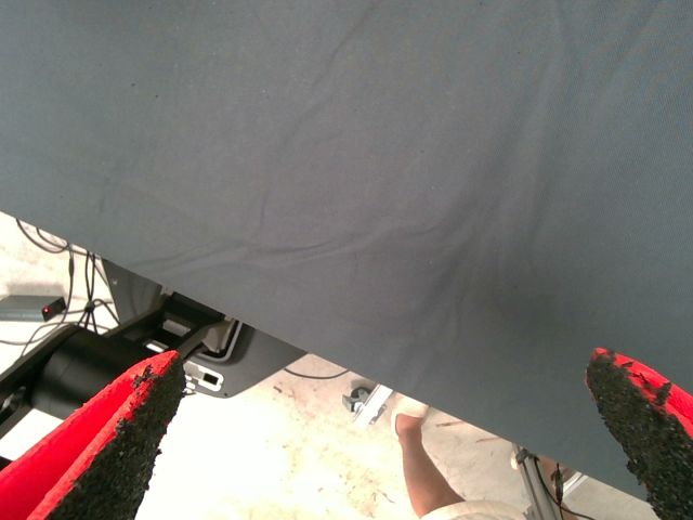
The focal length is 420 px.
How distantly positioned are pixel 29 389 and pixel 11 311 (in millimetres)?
1114

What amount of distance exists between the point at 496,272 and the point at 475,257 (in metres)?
0.020

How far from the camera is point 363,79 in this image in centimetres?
28.4

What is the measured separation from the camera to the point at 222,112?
0.299 m

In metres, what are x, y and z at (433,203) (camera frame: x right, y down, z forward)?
(0.059, -0.038, 0.307)

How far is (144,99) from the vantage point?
30.0cm

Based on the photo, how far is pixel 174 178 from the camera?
12.53 inches

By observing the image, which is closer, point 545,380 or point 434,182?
point 434,182

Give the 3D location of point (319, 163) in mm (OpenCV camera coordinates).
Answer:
(-24, -67, 306)

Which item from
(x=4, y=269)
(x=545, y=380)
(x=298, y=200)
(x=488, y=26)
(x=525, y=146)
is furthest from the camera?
(x=4, y=269)

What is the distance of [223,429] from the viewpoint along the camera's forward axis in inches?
59.77

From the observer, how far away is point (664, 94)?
0.869ft

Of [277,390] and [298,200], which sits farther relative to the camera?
[277,390]

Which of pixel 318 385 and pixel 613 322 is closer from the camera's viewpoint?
pixel 613 322

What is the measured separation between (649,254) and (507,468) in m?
1.441

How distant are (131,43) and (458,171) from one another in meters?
0.248

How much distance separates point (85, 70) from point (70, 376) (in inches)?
17.44

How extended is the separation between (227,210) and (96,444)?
0.271 metres

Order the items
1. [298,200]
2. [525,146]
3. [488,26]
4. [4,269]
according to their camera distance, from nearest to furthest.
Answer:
[488,26] < [525,146] < [298,200] < [4,269]

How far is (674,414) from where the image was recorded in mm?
73

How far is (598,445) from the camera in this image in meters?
0.359

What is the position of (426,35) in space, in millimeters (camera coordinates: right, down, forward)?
(48, -143, 270)

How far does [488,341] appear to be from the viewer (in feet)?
1.112
